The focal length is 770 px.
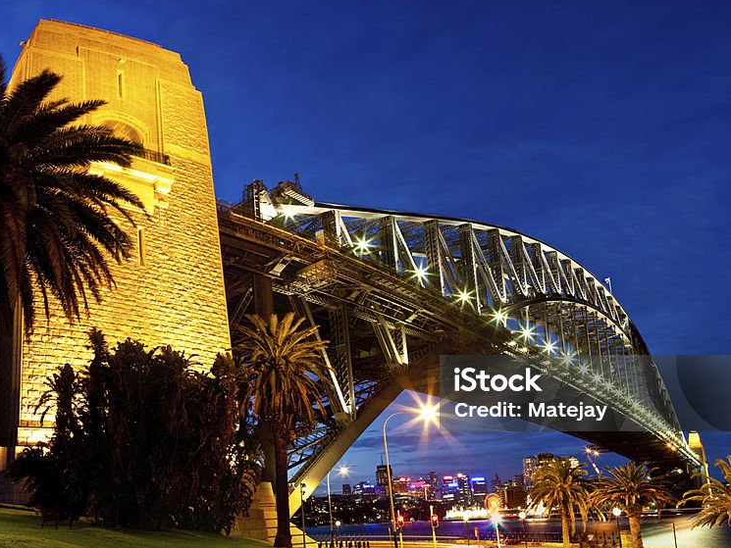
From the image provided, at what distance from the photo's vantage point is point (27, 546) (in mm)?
18063

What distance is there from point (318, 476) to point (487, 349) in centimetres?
2485

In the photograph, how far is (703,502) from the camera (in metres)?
46.0

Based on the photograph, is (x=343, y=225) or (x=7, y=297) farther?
(x=343, y=225)

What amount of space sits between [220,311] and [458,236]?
42.2 metres

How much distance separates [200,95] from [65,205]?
77.5ft

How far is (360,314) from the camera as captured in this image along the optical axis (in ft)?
199

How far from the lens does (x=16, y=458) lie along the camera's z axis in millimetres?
27561

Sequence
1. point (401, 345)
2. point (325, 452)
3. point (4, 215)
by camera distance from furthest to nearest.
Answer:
point (401, 345), point (325, 452), point (4, 215)

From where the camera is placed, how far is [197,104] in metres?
40.1

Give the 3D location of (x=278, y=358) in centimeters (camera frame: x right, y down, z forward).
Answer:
(-376, 364, 3309)

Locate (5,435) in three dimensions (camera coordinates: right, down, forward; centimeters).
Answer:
(-1441, 648, 3037)

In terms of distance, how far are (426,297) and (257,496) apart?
26563 millimetres

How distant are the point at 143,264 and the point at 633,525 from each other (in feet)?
121

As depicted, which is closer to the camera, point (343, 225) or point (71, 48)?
point (71, 48)

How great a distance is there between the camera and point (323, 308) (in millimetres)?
61685

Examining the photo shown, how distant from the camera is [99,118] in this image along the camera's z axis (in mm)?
35195

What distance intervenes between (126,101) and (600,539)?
59.7 meters

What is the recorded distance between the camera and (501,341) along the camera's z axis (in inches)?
2842

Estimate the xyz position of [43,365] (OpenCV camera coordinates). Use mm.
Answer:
(-12504, 3547, 29563)

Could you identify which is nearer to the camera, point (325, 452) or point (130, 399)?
point (130, 399)

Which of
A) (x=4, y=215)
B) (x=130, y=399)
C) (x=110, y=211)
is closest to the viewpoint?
(x=4, y=215)

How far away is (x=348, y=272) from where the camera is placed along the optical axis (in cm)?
5343
